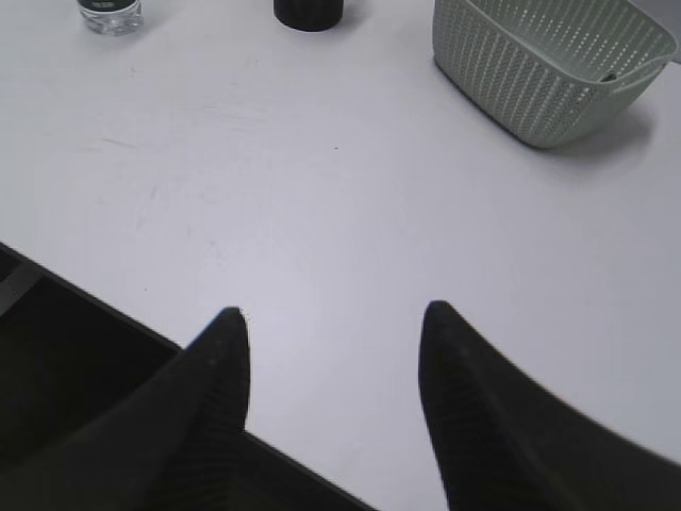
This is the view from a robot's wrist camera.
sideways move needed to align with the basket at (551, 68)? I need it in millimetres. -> Compared with the fingertips, the basket at (551, 68) sits off to the side by 178mm right.
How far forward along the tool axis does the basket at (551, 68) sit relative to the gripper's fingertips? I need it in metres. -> For the fingertips to be even with the basket at (551, 68), the arm must advance 0.334m.
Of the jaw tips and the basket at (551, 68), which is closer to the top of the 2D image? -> The basket at (551, 68) is nearer the top of the 2D image than the jaw tips.
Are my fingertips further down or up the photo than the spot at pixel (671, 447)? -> The fingertips are further up in the photo.
